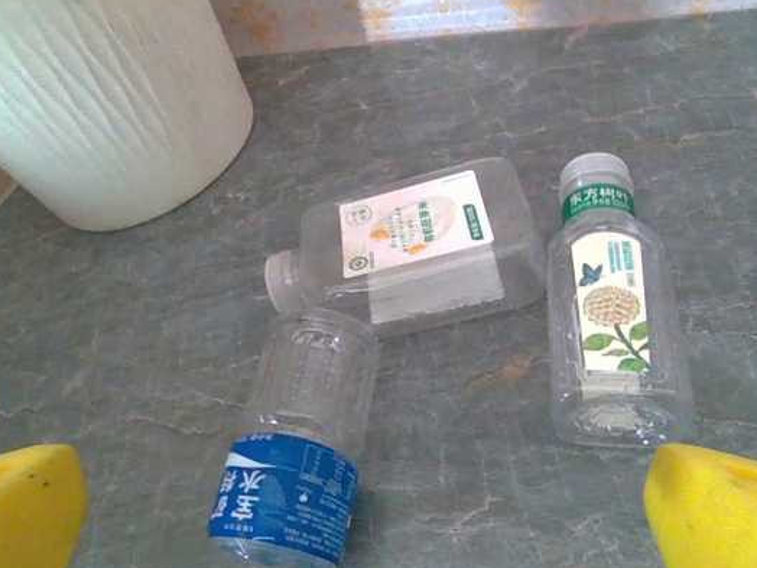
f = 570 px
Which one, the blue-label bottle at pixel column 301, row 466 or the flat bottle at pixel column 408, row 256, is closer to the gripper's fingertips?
The blue-label bottle.

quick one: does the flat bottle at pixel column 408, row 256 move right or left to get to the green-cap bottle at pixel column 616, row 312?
Right.

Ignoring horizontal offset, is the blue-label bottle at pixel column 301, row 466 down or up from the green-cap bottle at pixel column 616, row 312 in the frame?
Down.

